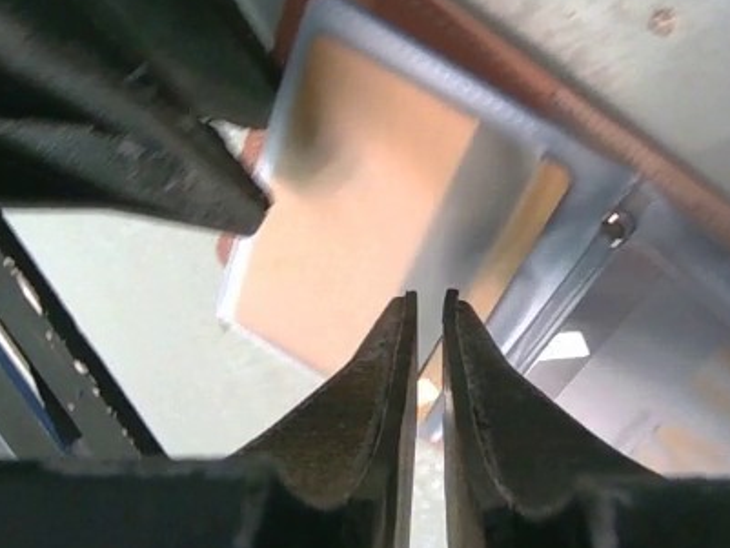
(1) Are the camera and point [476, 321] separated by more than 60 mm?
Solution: Yes.
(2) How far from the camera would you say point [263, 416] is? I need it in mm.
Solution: It's roughly 255 mm from the lens.
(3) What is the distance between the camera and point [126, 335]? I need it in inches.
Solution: Maybe 11 in.
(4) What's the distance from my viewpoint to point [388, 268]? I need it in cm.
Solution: 17 cm, roughly.
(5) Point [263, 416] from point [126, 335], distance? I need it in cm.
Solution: Just about 6 cm.
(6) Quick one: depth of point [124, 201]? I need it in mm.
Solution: It's 152 mm away.
